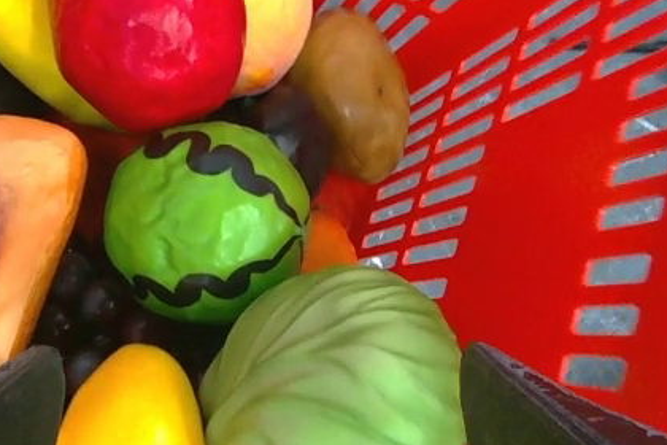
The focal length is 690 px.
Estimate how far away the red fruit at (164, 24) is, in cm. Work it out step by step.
Physical size: about 6.7 cm
Edges: (54, 33), (244, 18)
Size in the image = sqrt((244 - 54)^2 + (33 - 18)^2) = 191 px
Distance = focal length * physical size / size in the image = 690 * 6.7 / 191 = 24.2 cm
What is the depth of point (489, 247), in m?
0.264
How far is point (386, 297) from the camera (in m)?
0.211
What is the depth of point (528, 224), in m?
0.248
